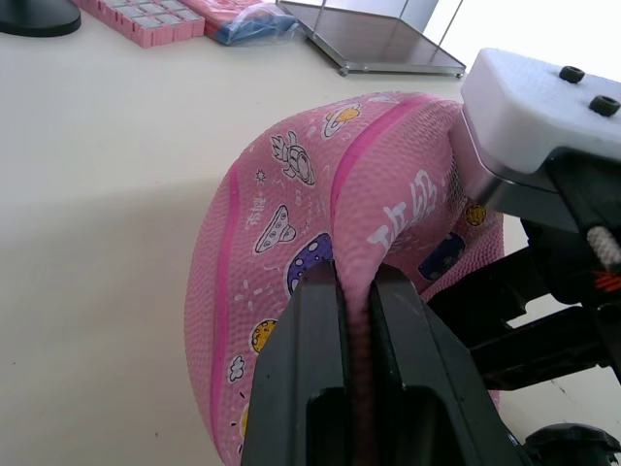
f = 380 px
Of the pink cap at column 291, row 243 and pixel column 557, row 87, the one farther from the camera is the pink cap at column 291, row 243.
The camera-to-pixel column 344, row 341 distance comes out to 6.5 centimetres.
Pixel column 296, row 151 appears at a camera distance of 12.0 centimetres.
